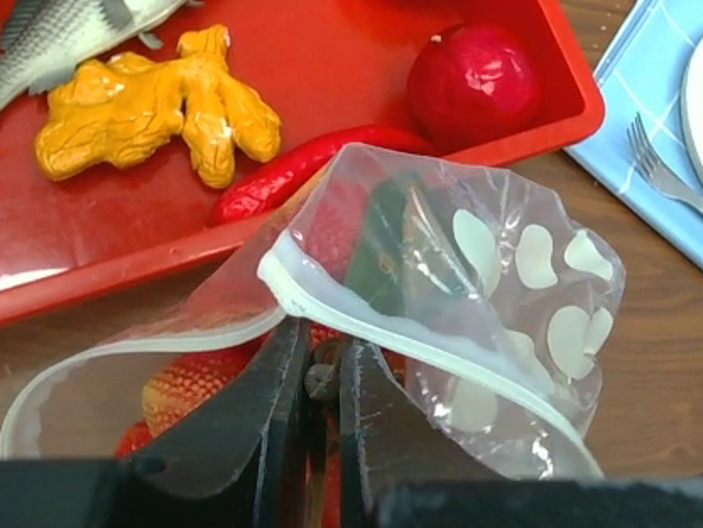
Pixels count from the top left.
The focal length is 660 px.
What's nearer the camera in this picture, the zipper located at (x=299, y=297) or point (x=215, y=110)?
the zipper located at (x=299, y=297)
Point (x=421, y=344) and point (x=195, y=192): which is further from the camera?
point (x=195, y=192)
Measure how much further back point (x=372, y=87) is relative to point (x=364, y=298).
27.1 cm
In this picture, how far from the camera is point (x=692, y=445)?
42.8 cm
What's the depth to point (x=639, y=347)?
43.3 cm
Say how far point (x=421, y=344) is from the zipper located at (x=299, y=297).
2.7 cm
